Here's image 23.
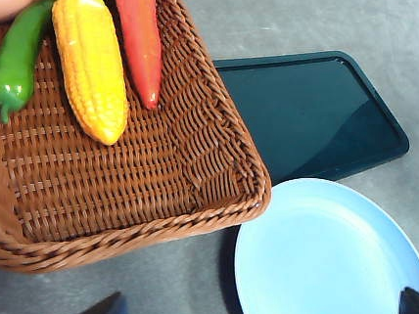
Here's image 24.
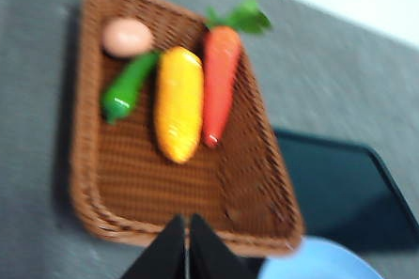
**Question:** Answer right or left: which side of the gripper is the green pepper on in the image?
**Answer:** left

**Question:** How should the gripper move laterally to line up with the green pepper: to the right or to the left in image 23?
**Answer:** left

